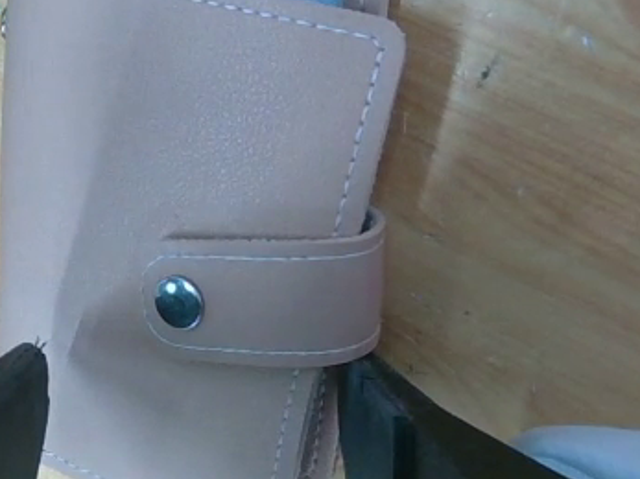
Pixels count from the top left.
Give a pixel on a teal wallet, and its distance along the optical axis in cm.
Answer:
teal wallet not found
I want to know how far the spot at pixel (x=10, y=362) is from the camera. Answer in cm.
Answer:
about 12.5 cm
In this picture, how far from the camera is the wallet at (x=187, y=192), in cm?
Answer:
about 12.9 cm
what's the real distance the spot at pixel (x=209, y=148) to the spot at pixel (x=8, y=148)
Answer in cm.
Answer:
about 4.2 cm
